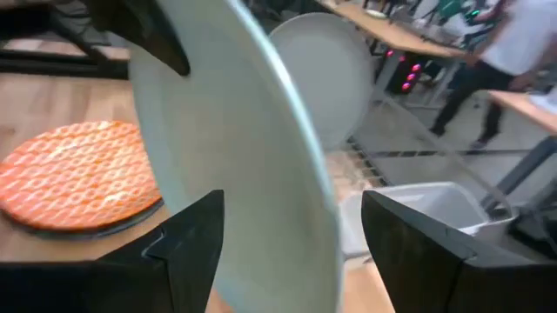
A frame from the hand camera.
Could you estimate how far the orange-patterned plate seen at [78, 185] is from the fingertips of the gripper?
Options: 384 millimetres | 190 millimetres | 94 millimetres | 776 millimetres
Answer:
384 millimetres
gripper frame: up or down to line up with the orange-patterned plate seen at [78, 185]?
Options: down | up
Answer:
down
